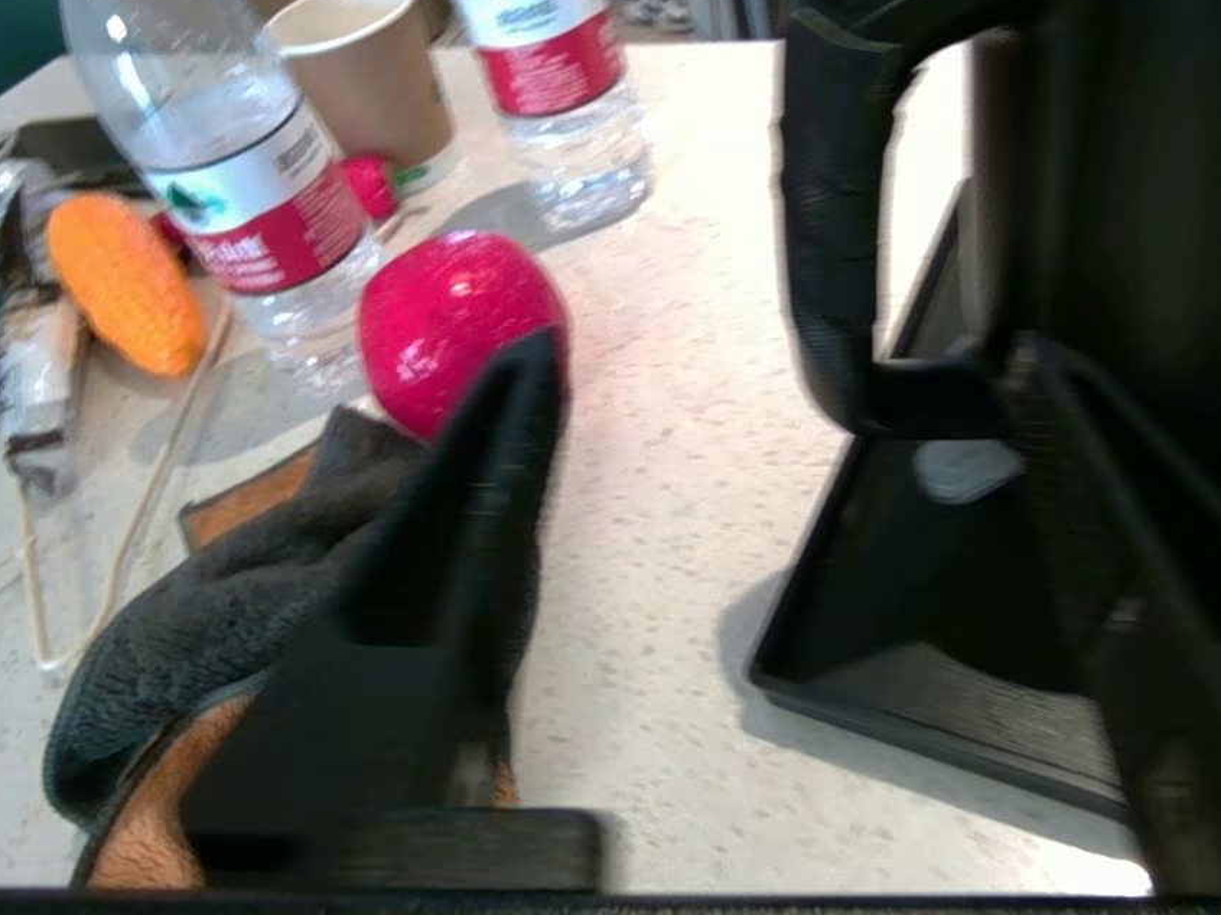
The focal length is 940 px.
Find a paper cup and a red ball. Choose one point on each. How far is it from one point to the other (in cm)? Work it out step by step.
Paper cup: pixel (365, 64), depth ≈ 45.7 cm
Red ball: pixel (453, 311), depth ≈ 32.4 cm
Gap in the image plane ≈ 15.8 cm
Depth gap = 45.7 − 32.4 = 13.3 cm
Straight-line distance = √(gap in the image plane² + depth gap²) = √(15.8² + 13.3²) = 20.7 cm
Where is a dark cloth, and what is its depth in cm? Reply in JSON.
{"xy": [218, 596], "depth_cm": 27.9}
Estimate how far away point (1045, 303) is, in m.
0.233
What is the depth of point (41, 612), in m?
0.349
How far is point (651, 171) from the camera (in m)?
0.471
